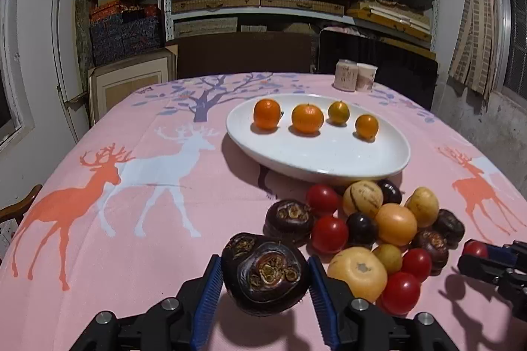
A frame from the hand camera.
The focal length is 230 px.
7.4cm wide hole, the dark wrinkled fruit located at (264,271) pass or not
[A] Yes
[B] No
A
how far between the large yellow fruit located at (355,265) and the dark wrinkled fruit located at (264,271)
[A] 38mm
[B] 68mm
B
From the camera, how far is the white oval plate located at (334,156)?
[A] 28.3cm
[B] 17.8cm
A
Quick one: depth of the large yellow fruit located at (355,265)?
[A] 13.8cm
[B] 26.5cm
A
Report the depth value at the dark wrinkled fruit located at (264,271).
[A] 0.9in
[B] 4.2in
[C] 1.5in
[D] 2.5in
B
